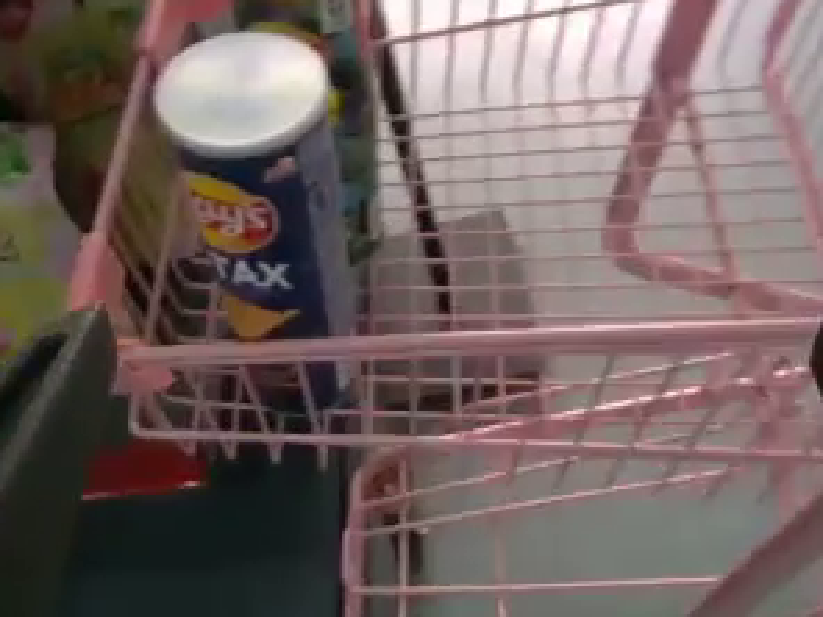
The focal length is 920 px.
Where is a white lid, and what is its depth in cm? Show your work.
Pixel: (243, 84)
Edges: (157, 95), (326, 95)
Size in the image = 326 - 157 = 169 px
Actual size ≈ 6.8 cm
Distance from the camera = focal length × actual size / size in the image = 920 × 6.8 / 169 = 37.0 cm
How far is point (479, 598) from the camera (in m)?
1.047
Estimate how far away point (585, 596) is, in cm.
104.8
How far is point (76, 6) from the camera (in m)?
0.642
